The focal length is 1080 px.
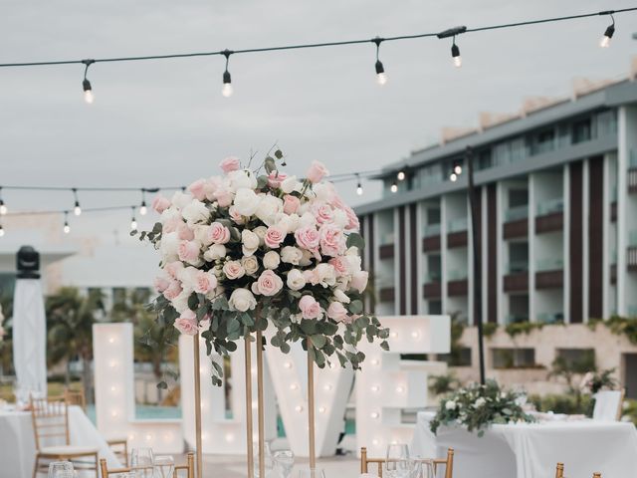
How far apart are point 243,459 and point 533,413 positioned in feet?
15.2

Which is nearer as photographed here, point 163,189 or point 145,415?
point 163,189

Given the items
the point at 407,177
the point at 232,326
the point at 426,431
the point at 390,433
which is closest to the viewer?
the point at 232,326

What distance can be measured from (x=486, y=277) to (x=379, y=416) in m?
25.3

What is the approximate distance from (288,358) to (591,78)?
23.1 m

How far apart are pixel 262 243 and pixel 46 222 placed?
4086 centimetres

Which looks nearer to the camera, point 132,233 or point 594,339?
point 132,233

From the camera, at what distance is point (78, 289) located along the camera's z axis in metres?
34.0

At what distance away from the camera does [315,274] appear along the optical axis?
3.48m

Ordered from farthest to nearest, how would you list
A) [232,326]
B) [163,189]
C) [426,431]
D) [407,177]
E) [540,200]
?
[407,177]
[540,200]
[163,189]
[426,431]
[232,326]

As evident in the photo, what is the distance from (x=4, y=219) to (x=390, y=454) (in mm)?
38531

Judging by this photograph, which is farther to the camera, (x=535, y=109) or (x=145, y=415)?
(x=535, y=109)

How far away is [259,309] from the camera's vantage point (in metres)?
3.60

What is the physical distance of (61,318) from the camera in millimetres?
33625

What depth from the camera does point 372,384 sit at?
1140 centimetres

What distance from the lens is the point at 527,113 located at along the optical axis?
3469 cm

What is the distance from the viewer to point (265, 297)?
3.57m

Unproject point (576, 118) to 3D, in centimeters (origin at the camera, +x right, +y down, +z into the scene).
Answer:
(750, -351, 3150)

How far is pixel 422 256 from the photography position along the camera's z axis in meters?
40.7

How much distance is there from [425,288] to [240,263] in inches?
1455

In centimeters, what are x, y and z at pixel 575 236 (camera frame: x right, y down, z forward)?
(743, -7, 3130)

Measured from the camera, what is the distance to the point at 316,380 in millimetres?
11844

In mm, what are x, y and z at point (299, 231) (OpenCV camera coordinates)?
(-62, -24, 3461)
